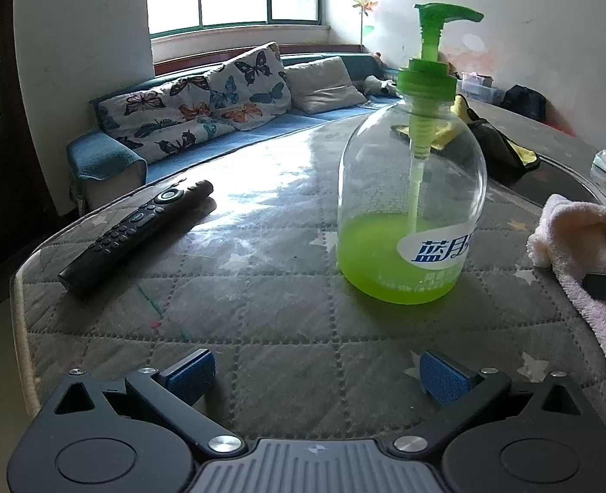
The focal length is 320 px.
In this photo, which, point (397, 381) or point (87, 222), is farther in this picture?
point (87, 222)

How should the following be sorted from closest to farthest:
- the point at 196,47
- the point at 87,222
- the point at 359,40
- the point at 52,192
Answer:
the point at 87,222
the point at 52,192
the point at 196,47
the point at 359,40

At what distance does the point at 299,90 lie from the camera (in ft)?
6.45

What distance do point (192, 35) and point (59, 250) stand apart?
2.62 metres

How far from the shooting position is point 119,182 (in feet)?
3.03

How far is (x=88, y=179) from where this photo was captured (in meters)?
0.84

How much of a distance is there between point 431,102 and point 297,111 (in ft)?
6.56

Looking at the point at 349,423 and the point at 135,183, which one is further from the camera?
the point at 135,183

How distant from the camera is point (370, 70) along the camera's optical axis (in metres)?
2.51

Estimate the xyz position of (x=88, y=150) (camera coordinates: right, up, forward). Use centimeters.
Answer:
(-84.3, 39.7, 101.7)

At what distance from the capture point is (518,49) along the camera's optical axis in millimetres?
1732

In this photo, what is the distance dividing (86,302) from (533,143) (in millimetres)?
794

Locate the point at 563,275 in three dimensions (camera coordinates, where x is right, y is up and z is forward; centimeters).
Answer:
(21.0, -1.8, 19.5)

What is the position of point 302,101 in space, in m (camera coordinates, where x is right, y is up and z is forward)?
(-0.010, 0.969, 1.975)

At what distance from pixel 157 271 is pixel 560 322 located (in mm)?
308

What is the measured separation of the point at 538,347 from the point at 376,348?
0.363ft

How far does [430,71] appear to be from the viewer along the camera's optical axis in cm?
13.7

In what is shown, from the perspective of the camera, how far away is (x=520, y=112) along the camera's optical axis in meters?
1.89

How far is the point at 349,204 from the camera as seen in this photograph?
0.603 ft

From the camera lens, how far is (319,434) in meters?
0.13

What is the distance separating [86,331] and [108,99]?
1658 mm

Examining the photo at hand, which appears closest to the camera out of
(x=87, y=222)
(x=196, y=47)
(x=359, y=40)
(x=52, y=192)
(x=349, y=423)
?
(x=349, y=423)
